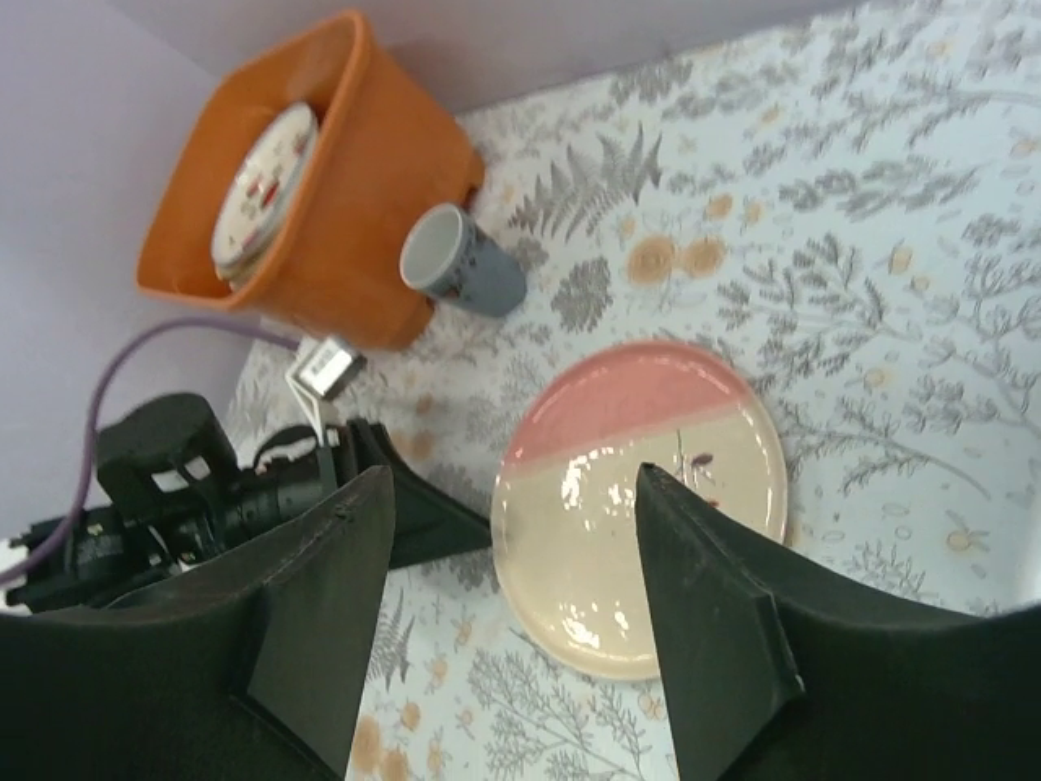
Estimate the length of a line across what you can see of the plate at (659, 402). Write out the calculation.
True size: about 21.3 cm
Edges: (519, 619), (743, 381)
Size in pixels = sqrt((743 - 519)^2 + (619 - 381)^2) = 327 px
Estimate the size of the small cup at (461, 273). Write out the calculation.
True size: about 10.2 cm
Edges: (413, 226), (505, 315)
Size in pixels = sqrt((505 - 413)^2 + (315 - 226)^2) = 128 px
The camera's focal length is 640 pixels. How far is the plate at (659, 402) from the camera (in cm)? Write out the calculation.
Depth = focal length * true size / size in pixels = 640 * 21.3 / 327 = 41.7 cm
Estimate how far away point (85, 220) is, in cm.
73.5
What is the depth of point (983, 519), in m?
0.285
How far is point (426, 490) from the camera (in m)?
0.421
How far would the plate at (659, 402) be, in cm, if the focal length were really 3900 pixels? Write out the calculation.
Depth = focal length * true size / size in pixels = 3900 * 21.3 / 327 = 254.0 cm
